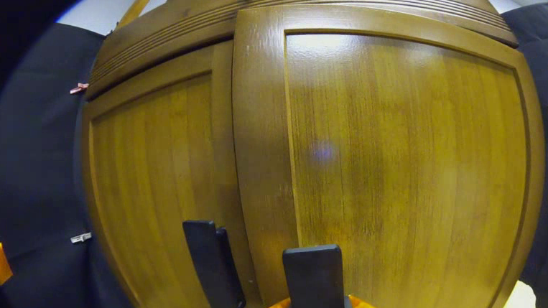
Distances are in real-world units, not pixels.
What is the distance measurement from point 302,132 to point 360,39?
0.322ft

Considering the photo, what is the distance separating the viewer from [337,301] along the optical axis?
99 millimetres

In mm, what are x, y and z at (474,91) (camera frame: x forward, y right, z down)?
(137, 164, -74)

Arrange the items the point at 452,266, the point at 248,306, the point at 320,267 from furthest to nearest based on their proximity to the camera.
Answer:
the point at 248,306
the point at 452,266
the point at 320,267

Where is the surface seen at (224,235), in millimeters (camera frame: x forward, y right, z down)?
(187, -46, 78)

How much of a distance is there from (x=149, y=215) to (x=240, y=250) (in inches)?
4.48

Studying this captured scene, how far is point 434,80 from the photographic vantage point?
14.3 cm

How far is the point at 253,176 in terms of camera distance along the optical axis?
6.06 inches

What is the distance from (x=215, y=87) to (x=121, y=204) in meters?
0.188

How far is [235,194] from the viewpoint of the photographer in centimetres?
18.9

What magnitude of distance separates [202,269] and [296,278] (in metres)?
0.106

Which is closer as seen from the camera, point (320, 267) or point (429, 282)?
point (320, 267)

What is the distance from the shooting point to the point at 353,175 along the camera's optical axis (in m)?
0.153

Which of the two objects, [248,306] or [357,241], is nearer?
[357,241]

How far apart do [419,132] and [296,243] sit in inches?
5.12

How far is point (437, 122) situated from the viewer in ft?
0.473

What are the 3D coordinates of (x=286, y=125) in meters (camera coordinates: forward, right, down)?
(0.150, 0.007, -0.021)

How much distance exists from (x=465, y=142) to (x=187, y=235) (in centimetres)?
24.5

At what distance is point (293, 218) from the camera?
5.80 inches

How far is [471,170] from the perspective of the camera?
0.465 feet

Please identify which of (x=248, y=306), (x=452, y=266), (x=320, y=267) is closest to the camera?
(x=320, y=267)

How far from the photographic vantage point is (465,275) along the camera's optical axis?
0.137 m

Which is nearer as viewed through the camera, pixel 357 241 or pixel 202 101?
pixel 357 241
